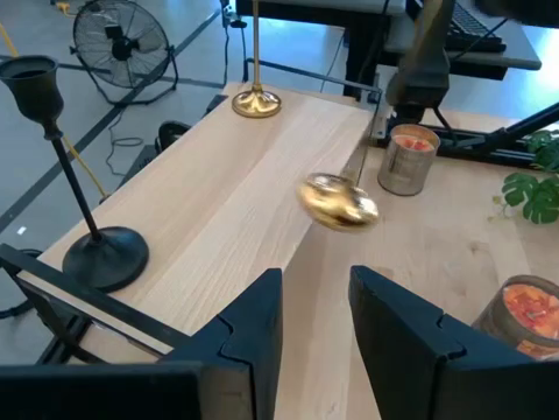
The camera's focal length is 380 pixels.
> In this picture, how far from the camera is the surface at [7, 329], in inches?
I'd estimate 53.3 inches.
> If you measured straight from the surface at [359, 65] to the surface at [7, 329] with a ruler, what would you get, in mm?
They're about 1495 millimetres apart.
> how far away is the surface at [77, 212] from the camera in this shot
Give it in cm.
Estimated at 179.1 centimetres.
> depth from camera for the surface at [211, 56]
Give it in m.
I'd estimate 3.051 metres.
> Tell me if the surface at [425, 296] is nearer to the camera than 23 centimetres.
nope
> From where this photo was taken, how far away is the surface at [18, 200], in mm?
Approximately 1842 millimetres.
